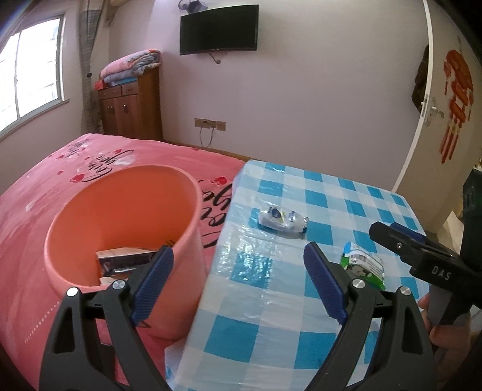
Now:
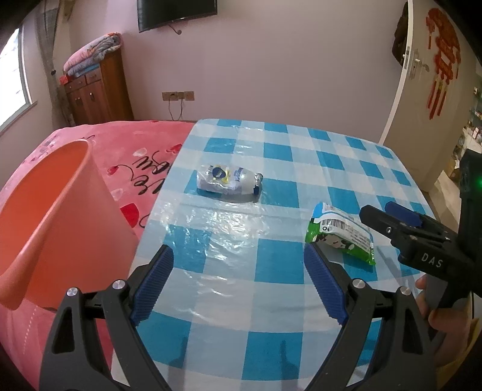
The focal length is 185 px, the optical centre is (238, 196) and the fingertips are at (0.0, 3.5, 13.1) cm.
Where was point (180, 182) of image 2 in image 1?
[242, 216]
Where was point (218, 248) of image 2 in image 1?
[277, 271]
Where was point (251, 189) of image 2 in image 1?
[301, 229]
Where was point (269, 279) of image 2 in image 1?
[314, 295]
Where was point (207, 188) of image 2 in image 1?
[268, 225]
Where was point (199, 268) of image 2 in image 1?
[264, 285]
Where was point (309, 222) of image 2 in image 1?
[341, 256]
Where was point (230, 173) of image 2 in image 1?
[285, 214]
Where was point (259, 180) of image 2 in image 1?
[307, 222]
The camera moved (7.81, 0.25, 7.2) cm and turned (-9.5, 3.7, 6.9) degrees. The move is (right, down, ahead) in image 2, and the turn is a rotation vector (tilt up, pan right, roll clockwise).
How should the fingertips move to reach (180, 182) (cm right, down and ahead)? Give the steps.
Same point in image 1: (242, 216)
Lens distortion: small
Corrected for the turn = (242, 216) rotated by (9.5, -3.7, -6.9) degrees = (231, 185)
Disparity in x = 231 - 180 = 51 px
Pixels from centre = 231 - 238 = -7 px
Depth = (focal length * move right - pixels from centre * move ahead) / disparity = (185 * 7.81 - (-7) * 7.2) / 51 = (1444.85 - (-50.4)) / 51 = 1495.25 / 51 = 29.3 cm
Right of the camera: about -9.3 cm
Down from the camera: about -2.3 cm
Offset = (right, down, depth) - fingertips = (-9.3, -2.3, 29.3) - (0.0, 3.5, 13.1) = (-9.3, -5.8, 16.2) cm
If I closed now, would that point be between the fingertips? no
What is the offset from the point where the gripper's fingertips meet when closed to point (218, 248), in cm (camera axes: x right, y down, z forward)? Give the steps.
Same point in image 1: (277, 271)
Lens distortion: too large to triangulate
Depth: about 21.1 cm
Right of the camera: about -2.3 cm
Down from the camera: about 6.1 cm
Offset = (right, down, depth) - fingertips = (-2.3, 6.1, 21.1) - (0.0, 3.5, 13.1) = (-2.3, 2.6, 8.0) cm
If I closed now, would that point be between the fingertips? no
